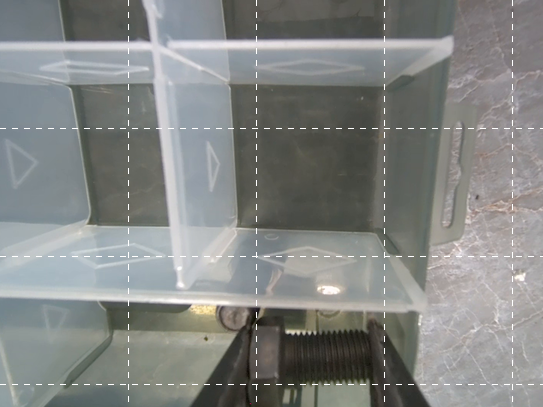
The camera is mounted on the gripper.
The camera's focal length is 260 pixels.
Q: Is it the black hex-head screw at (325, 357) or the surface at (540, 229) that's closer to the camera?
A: The black hex-head screw at (325, 357)
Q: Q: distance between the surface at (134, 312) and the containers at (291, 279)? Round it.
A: 4 inches
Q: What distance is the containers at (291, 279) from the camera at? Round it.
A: 3 inches
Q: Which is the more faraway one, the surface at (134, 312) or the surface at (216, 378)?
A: The surface at (134, 312)
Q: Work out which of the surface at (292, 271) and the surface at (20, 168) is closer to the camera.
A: The surface at (292, 271)
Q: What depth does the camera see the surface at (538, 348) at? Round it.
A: 5 inches
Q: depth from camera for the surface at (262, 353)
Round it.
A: 3 inches
